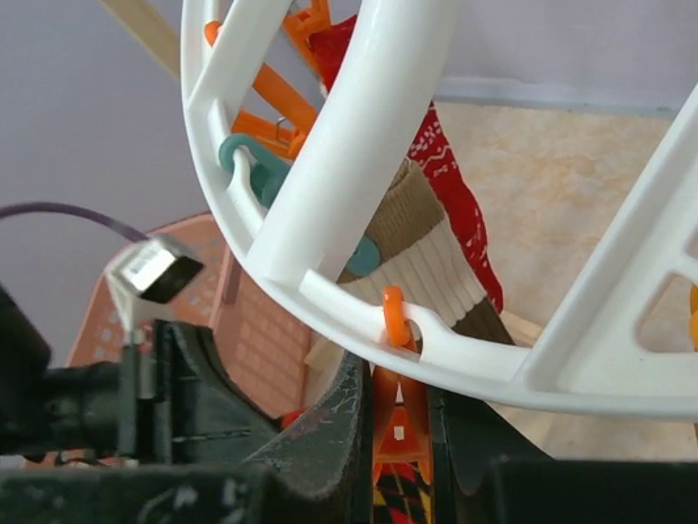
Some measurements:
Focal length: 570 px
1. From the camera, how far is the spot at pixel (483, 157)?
around 27.6 inches
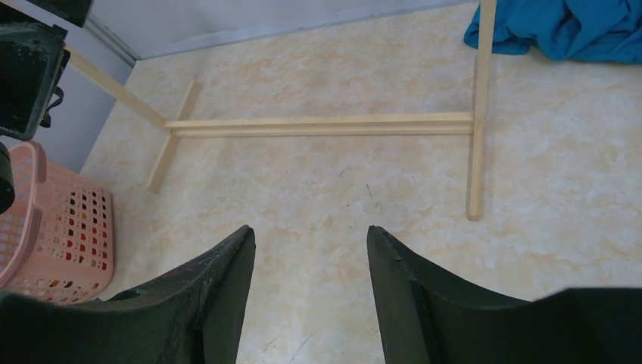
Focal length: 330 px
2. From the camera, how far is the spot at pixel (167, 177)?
around 26.4 inches
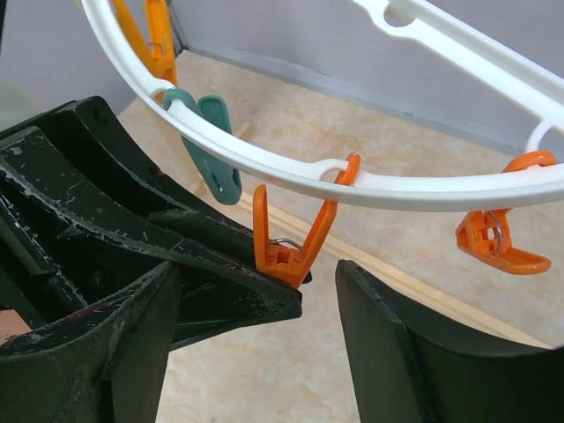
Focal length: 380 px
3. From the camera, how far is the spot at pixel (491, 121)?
around 23.5 inches
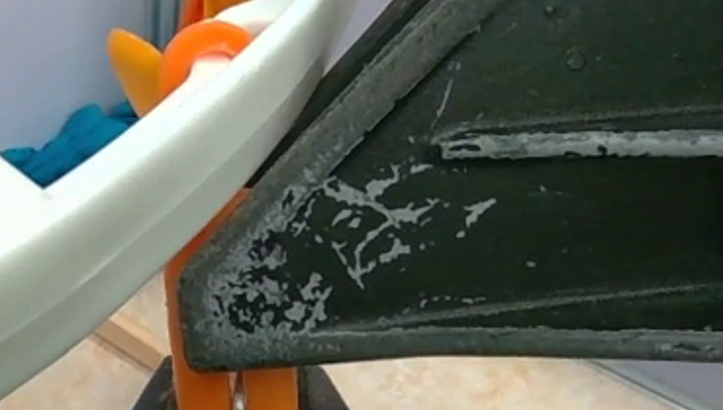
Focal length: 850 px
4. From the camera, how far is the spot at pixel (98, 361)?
around 24.0 inches
